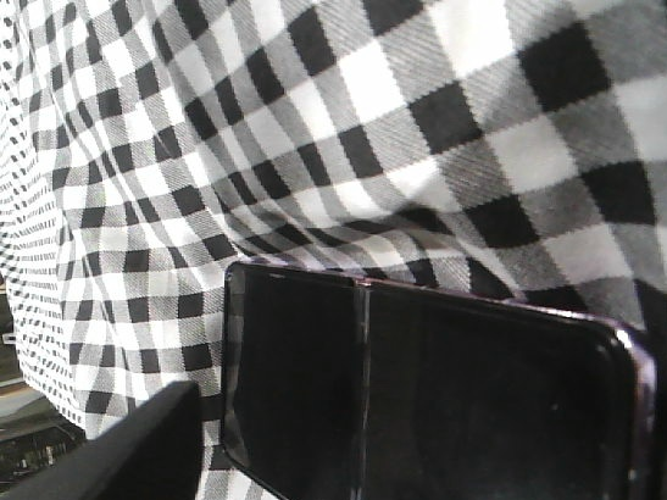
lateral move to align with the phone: right 1.4 cm
